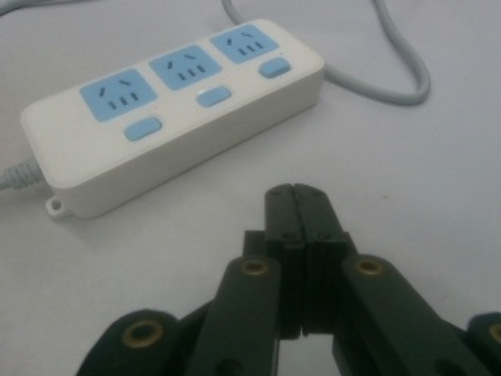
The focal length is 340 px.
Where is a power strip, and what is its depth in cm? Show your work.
Position in the image: (135, 126)
Edge pixels: (41, 168), (322, 61)
Span in the image = sqrt((322 - 41)^2 + (168 - 61)^2) = 301 px
Physical span: about 16.3 cm
Distance from the camera = focal length * physical span / span in the image = 340 * 16.3 / 301 = 18.4 cm
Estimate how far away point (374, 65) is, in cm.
25.3
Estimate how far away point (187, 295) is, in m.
0.155
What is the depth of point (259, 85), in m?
0.194
